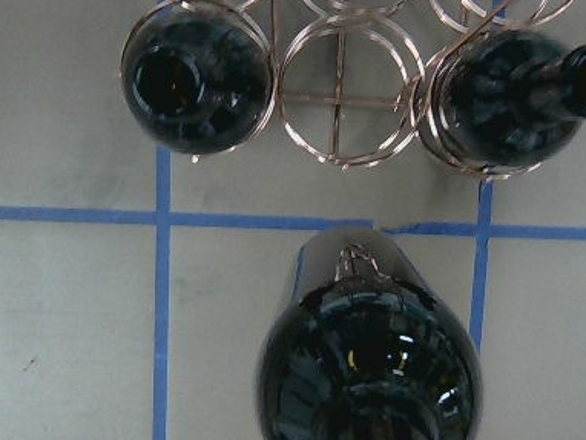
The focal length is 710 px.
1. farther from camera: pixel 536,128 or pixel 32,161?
pixel 32,161
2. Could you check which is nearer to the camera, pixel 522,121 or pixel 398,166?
pixel 522,121
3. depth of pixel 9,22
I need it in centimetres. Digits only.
50.6
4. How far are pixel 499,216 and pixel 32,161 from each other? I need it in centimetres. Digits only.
34.2
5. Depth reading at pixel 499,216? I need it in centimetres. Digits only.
52.8
